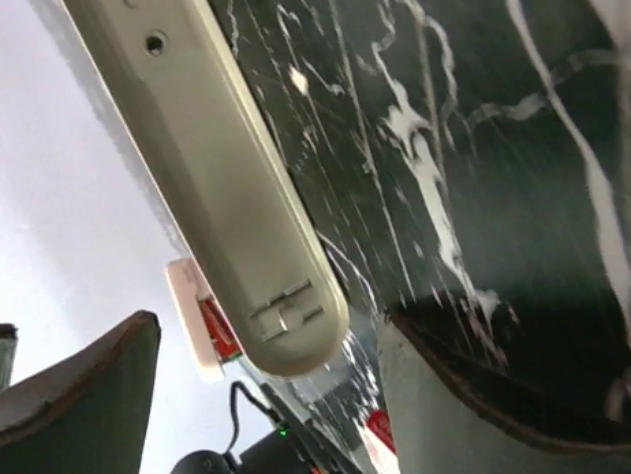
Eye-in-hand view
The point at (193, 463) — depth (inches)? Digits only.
19.9
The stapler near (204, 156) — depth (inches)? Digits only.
6.0
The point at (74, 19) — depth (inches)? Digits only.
5.2
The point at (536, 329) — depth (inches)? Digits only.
3.7
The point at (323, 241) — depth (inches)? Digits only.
6.6
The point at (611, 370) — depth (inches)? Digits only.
3.3
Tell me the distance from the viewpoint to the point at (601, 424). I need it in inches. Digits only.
2.9
